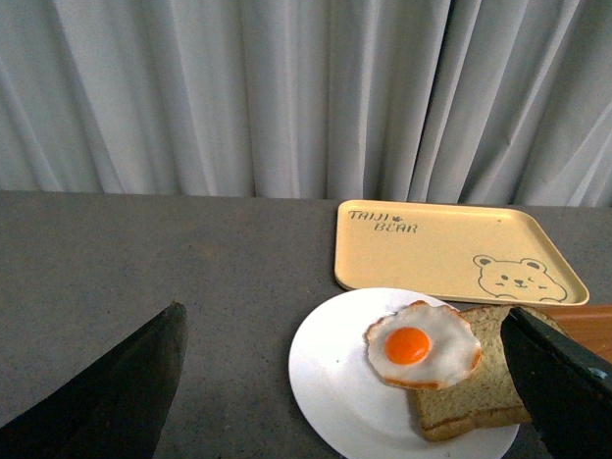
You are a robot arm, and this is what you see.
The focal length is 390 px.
Prompt: Range to the point at <249, 218>?
1: 25 inches 2: 81 inches 3: 45 inches 4: 14 inches
Response: 1

Prompt: Depth to the point at <486, 127>, please.
1: 12 inches 2: 24 inches
Response: 2

Prompt: am i right that the point at <457, 151> is further from camera than the point at <584, 331>
1: No 2: Yes
Response: 2

Prompt: Kindly provide the distance between the point at <584, 331> and the point at <457, 151>.
1: 21 inches 2: 12 inches
Response: 2

Prompt: depth from camera for the point at <97, 213>
1: 104 inches 2: 52 inches 3: 26 inches 4: 209 inches
Response: 3

Prompt: I want to know how far the point at <430, 117> is from the point at <249, 218>.
1: 13 inches 2: 9 inches 3: 18 inches 4: 27 inches
Response: 1

Prompt: Work out how far the point at <203, 175> is from the camera's viewpoint.
1: 26 inches 2: 46 inches 3: 14 inches
Response: 1

